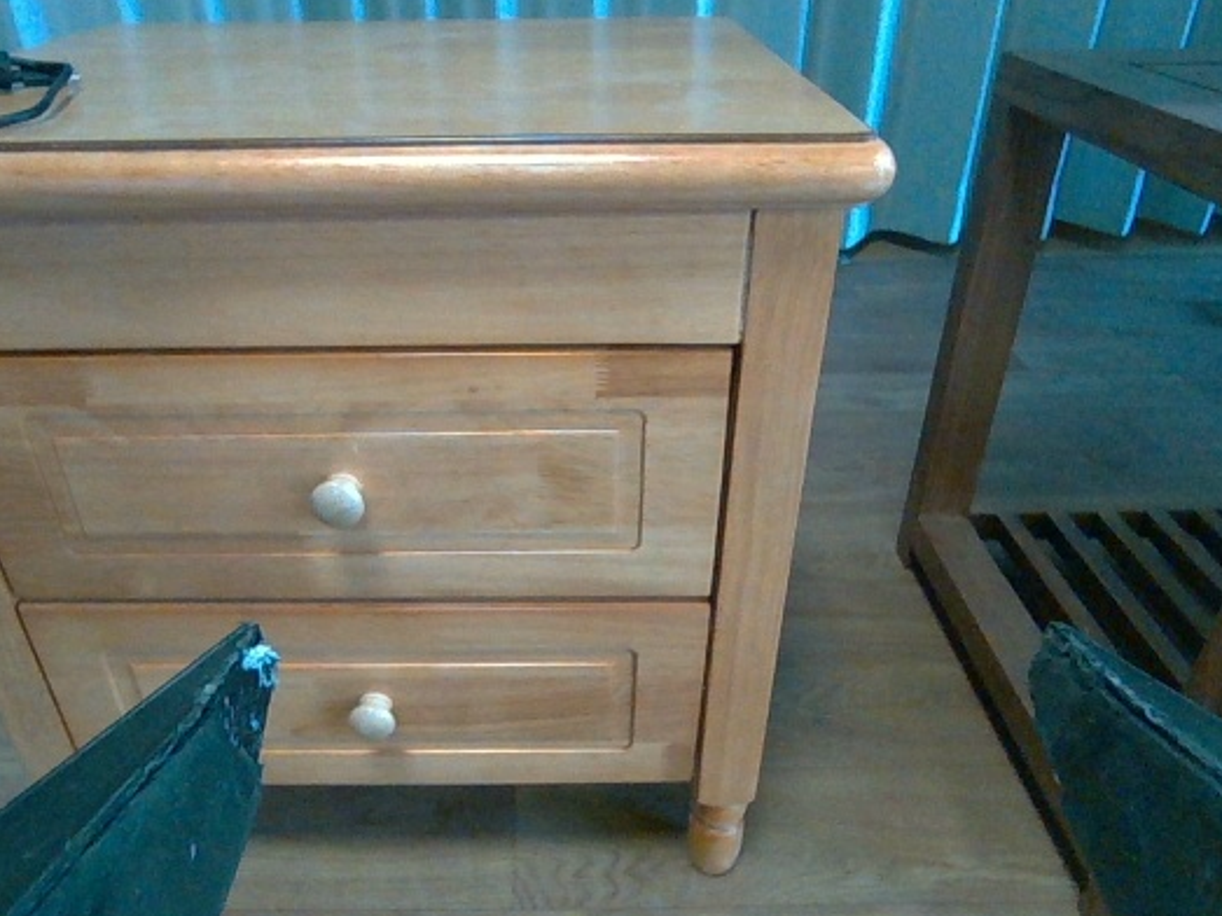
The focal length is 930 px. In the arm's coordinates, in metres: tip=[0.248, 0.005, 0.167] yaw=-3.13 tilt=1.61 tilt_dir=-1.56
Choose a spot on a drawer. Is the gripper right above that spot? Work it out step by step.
Drawer: pixel (153, 475)
Spot straight below the gripper: below the image
Offset right in the image ≈ -0.209 m
Offset up in the image ≈ 0.310 m
Image right, in the arm's axes = (cos(yaw), sin(yaw)) = (cos(-3.13), sin(-3.13)) = (-1.000, -0.012)
Image up, in the arm's axes = (-sin(yaw), cos(yaw)) = (0.012, -1.000)
Move = offset right × image right + offset up × image up = -0.209 × (-1.000, -0.012) + 0.310 × (0.012, -1.000) = (0.213, -0.307) m
New position = tip + move = (0.248, 0.005) + (0.213, -0.307) = (0.461, -0.302) m
Distance to move = √(0.213² + (-0.307)²) = 0.374 m
Lined up (within 0.02 m)? 0.374 ≥ 0.02, so no
